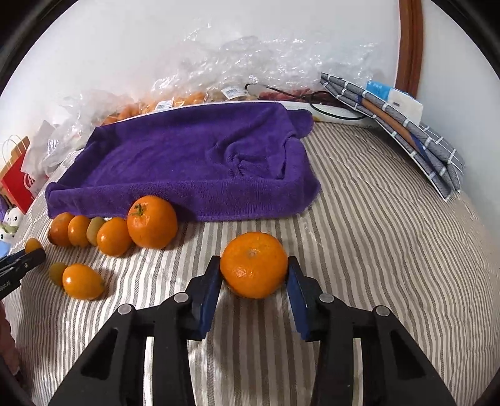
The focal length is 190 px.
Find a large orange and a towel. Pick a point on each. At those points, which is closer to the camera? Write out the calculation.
Large orange: pixel (254, 261), depth ≈ 9.4 cm
Towel: pixel (224, 161), depth ≈ 20.4 cm
Comparison: 9.4 < 20.4
Answer: large orange
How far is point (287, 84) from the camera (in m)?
0.300
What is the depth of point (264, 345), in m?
0.095
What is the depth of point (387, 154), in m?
0.240
